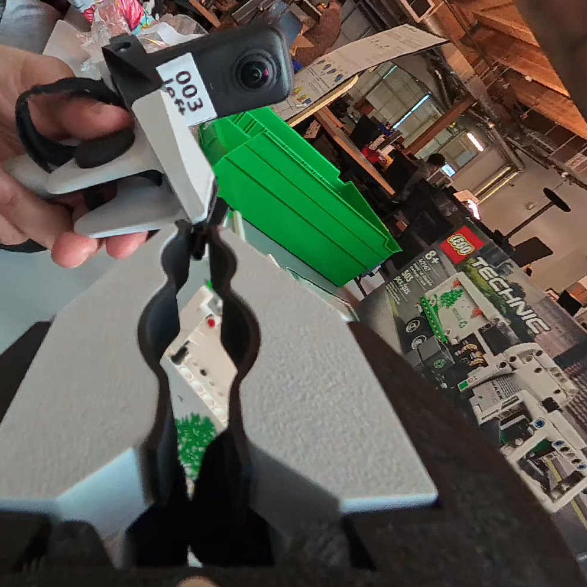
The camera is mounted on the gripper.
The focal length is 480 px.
Can you tell how far the green bin at [288, 204] is from the camera?
A: 0.610 m B: 0.311 m C: 0.158 m D: 1.200 m
=> A: 0.610 m
By how much does the camera's distance to the white brick-built model at [200, 352] exceed its distance to point [179, 404]?
A: 0.089 m B: 0.282 m C: 0.050 m D: 0.158 m
=> C: 0.050 m
whether the set box at [498, 327] is farther from the viewer than point [317, 75]
A: Yes B: No
=> B: No
Distance of point [93, 205] from the lens?
A: 0.130 m B: 0.205 m
=> B: 0.205 m
Is point [472, 474] nearer the camera than point [303, 197], or is it the reverse?
A: point [303, 197] B: point [472, 474]
=> B: point [472, 474]
